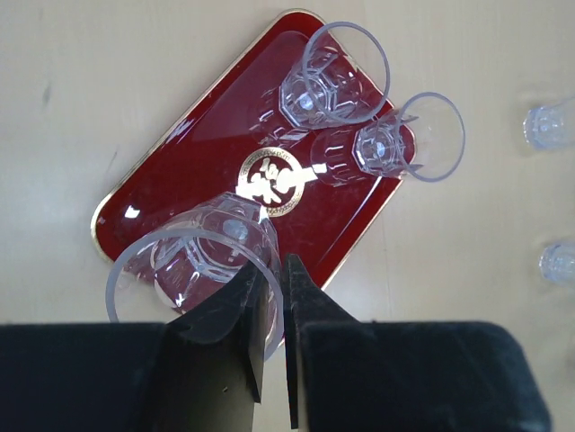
Input: Tell me whether pixel (x=274, y=22) is closer to the camera than pixel (x=481, y=159).
[a] Yes
[b] No
Output: a
Input: From the viewpoint of this shot, is pixel (x=312, y=209) under 14 cm away?
[a] Yes
[b] No
Output: b
Input: Is the separation between pixel (x=1, y=286) and the camera under 55 cm?
[a] Yes
[b] No
Output: a
Input: whats closer to the camera pixel (x=536, y=55) or pixel (x=206, y=139)
[a] pixel (x=206, y=139)
[b] pixel (x=536, y=55)
Output: a
Input: What distance is pixel (x=539, y=101) from the camera at?
[a] 26 cm
[b] 17 cm
[c] 11 cm
[d] 39 cm
Output: d
Input: Please determine how far apart pixel (x=1, y=286) and pixel (x=481, y=159) are.
[a] 42 cm
[b] 125 cm
[c] 25 cm
[d] 73 cm
Output: a
Input: In three-dimensional space, how far apart are pixel (x=274, y=22) and pixel (x=536, y=55)?
[a] 21 cm
[b] 31 cm
Output: b
